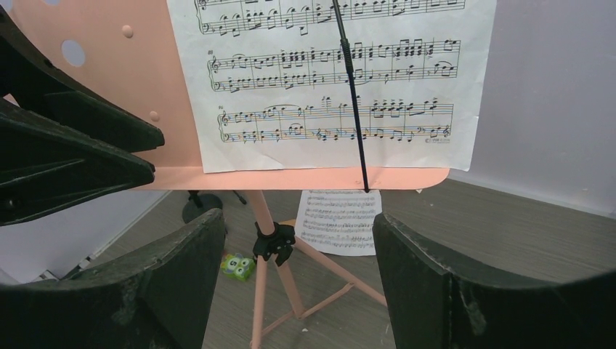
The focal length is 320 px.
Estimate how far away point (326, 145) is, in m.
0.243
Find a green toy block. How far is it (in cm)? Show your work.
Location: (237, 265)
Endpoints: (234, 277), (242, 255)
Apparent size = √((242 - 234)² + (277 - 255)²) = 23 px
Actual size ≈ 5.2 cm
Distance from the camera = focal length × actual size / apparent size = 320 × 5.2 / 23 = 72.3 cm
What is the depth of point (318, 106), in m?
0.231
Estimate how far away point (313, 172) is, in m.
0.248
